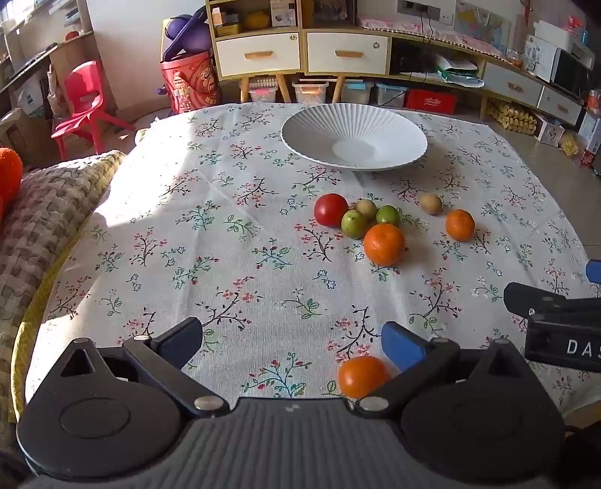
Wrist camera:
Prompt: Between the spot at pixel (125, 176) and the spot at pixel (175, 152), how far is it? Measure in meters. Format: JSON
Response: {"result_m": 0.093}

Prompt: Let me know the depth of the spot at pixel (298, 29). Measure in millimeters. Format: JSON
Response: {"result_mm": 881}

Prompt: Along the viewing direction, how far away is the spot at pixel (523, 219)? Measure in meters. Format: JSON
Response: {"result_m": 0.304}

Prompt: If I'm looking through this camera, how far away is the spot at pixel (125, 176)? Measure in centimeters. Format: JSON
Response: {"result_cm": 38.0}

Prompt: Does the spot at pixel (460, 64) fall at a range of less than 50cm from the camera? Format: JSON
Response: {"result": false}

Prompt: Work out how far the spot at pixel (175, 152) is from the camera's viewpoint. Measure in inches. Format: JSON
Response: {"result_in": 16.4}

